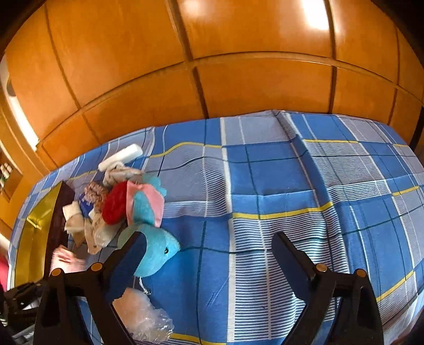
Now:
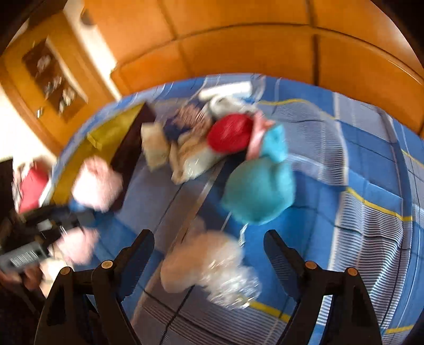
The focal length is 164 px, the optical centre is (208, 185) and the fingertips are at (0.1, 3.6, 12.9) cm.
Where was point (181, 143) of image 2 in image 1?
[92, 217]
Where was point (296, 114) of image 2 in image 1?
[180, 159]
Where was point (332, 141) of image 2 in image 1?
[213, 173]
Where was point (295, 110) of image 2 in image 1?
[178, 156]
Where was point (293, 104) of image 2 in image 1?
[177, 149]
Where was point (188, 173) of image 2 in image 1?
[100, 243]
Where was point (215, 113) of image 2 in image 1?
[110, 185]
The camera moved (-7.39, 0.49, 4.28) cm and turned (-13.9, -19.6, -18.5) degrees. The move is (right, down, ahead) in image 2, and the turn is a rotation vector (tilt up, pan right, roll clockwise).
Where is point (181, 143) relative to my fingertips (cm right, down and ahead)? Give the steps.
Same point in image 1: (92, 217)
Lens distortion: too large to triangulate
Depth ≈ 24.8 cm
Right of the camera ≈ -4.2 cm
Down from the camera ≈ -6.6 cm
From the fingertips = (right, down, depth) − fingertips = (-4.2, -6.6, 24.8) − (0.1, 3.6, 12.9) = (-4.3, -10.2, 11.9) cm
Is that point where the fingertips would close? no
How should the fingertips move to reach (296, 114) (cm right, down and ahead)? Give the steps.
Same point in image 1: (180, 159)
Lens distortion: too large to triangulate
Depth ≈ 22.7 cm
Right of the camera ≈ 14.9 cm
Down from the camera ≈ -11.9 cm
From the fingertips = (right, down, depth) − fingertips = (14.9, -11.9, 22.7) − (0.1, 3.6, 12.9) = (14.8, -15.5, 9.8) cm
Is that point where the fingertips would close? no
